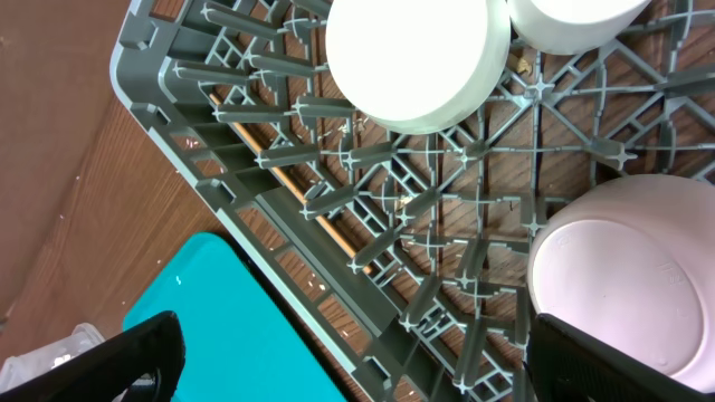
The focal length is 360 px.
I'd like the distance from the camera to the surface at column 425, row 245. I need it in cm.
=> 30.1 centimeters
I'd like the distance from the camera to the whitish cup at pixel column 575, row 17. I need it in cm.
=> 15.3 centimeters
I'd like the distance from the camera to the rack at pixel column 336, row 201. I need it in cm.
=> 29.6 centimeters
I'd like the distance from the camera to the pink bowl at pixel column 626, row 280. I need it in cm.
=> 17.6 centimeters
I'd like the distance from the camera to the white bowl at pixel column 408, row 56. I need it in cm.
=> 20.7 centimeters
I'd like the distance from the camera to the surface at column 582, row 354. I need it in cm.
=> 7.3 centimeters
